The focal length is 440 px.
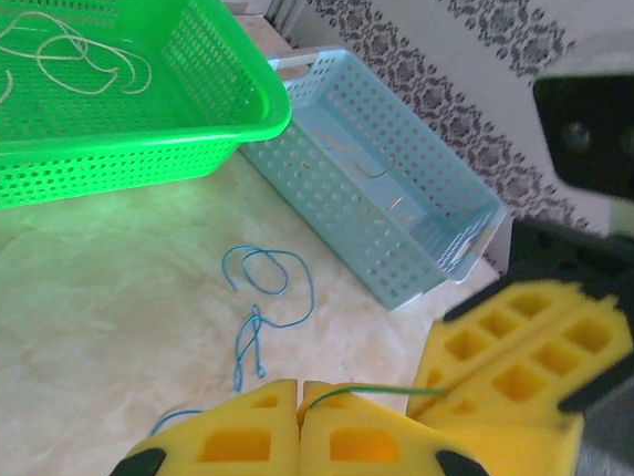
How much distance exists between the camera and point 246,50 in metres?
0.409

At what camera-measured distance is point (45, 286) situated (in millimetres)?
283

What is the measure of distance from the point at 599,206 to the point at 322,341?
43.1 centimetres

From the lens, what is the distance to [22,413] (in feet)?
0.775

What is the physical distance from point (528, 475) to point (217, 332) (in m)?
0.259

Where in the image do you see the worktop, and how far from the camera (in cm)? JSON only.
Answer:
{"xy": [82, 308], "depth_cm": 28.7}

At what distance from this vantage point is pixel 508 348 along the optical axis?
0.401 ft

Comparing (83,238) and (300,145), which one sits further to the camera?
(300,145)

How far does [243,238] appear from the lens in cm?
40.0

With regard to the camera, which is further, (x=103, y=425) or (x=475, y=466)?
(x=103, y=425)

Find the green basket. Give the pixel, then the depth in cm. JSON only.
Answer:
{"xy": [170, 138], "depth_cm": 28.4}

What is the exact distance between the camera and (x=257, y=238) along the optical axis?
0.409m

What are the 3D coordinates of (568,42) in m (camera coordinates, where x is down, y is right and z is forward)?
(-0.237, 0.305, 0.542)

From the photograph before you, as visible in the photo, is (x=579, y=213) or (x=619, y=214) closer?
(x=619, y=214)

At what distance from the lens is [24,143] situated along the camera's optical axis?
0.736ft

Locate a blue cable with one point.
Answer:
(258, 320)

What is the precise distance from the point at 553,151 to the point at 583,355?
6.4 cm

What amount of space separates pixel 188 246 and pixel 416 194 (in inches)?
13.19

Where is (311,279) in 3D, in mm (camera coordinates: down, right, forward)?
(39, -6, 414)

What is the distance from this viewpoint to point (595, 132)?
12.3cm
